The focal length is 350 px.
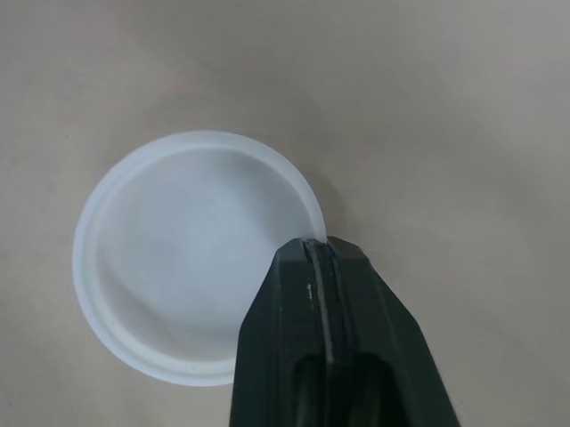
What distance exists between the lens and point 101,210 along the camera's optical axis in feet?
0.308

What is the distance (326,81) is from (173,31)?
0.049m

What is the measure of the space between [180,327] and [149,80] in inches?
2.92

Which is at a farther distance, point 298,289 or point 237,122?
point 237,122

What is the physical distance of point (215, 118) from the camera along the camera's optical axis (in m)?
0.103

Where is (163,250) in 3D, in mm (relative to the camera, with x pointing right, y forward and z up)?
(-36, 103, -10)

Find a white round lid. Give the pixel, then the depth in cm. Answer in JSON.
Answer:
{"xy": [177, 294], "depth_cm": 10.4}

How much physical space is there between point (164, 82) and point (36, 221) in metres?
0.058

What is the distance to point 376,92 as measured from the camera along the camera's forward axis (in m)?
0.104

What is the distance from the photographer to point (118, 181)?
9.4 centimetres

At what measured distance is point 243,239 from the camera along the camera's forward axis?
10.4cm

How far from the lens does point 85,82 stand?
0.344 ft

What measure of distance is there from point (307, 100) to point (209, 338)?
0.251 ft

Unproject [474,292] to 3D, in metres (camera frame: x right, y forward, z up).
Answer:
(0.057, 0.103, -0.023)

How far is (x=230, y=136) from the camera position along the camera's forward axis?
93mm

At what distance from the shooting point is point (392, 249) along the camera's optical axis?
0.339 ft
